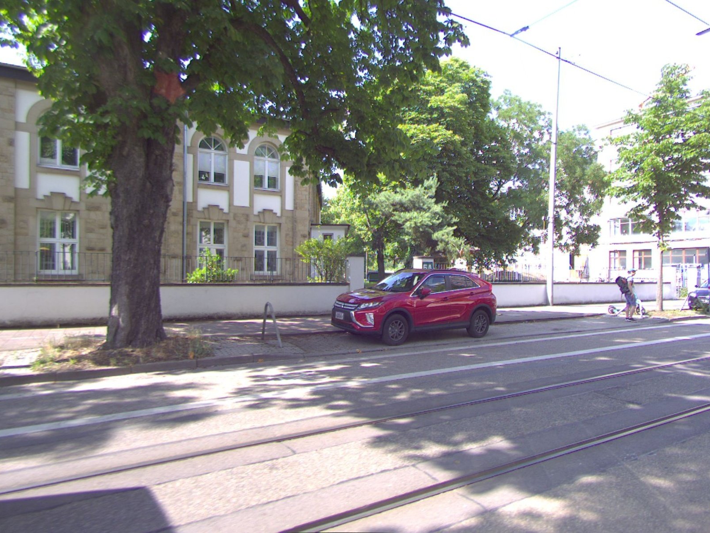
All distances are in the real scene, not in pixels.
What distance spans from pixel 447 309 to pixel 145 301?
21.8 feet

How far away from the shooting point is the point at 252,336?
959 centimetres

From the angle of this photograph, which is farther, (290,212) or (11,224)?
(290,212)

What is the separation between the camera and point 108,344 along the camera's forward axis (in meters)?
7.30

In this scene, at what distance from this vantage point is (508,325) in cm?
1274

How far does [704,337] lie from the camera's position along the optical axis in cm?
1034

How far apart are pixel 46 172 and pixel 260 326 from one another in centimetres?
1159

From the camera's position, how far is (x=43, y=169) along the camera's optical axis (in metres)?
15.2

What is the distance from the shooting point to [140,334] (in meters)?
7.57

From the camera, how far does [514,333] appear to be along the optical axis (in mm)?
11550

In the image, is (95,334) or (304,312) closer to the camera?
(95,334)

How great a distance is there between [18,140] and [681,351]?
19.8 m

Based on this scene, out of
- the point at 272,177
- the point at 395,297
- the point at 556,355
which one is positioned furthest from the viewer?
the point at 272,177

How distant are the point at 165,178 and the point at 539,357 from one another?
743 cm

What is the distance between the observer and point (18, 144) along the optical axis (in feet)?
48.6

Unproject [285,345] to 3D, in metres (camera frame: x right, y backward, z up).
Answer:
(-1.40, -8.73, -1.53)

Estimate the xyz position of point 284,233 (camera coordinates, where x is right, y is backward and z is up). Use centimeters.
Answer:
(-324, -1996, 146)

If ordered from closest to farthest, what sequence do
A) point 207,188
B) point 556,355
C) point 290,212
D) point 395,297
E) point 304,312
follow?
point 556,355 < point 395,297 < point 304,312 < point 207,188 < point 290,212

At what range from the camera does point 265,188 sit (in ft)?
64.3

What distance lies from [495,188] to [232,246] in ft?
78.1

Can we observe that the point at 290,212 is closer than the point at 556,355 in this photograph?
No

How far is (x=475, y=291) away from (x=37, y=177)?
15230 mm

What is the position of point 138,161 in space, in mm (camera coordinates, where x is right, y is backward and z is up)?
(-3769, -7507, 1750)
